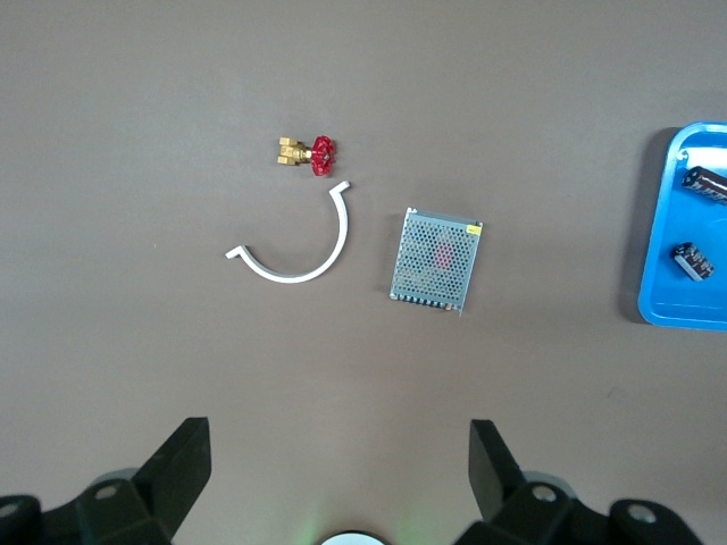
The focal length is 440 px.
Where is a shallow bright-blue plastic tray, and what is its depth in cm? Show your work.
Position in the image: (675, 301)
Endpoints: (682, 130), (682, 326)
Span in pixels = 326 - 130 = 196 px
Real span ≈ 25.5 cm
Depth = focal length * real span / span in pixels = 440 * 25.5 / 196 = 57.2 cm
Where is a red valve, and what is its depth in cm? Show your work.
Position in the image: (324, 148)
Endpoints: (322, 135), (322, 174)
Span in pixels = 174 - 135 = 39 px
Real span ≈ 4.8 cm
Depth = focal length * real span / span in pixels = 440 * 4.8 / 39 = 54.2 cm
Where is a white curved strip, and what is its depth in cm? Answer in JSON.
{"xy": [239, 252], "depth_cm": 61.7}
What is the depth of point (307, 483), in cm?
70.4
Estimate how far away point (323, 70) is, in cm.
58.3
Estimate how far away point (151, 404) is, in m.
0.696
